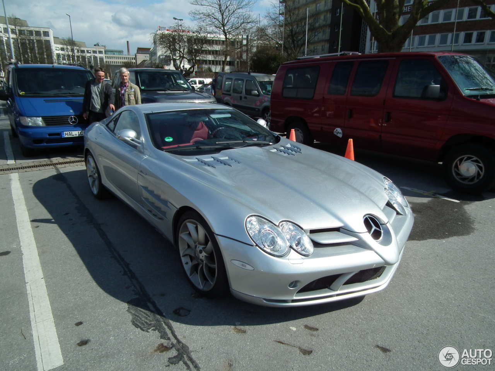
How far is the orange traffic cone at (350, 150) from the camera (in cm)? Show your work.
Edge pixels: (350, 138), (352, 160)
Real size ≈ 35.1 cm
Size in the image = √((352 - 350)² + (160 - 138)²) = 22 px
Focal length ≈ 370 px
Depth = focal length · real size / size in the image = 370 · 35.1 / 22 = 590.3 cm
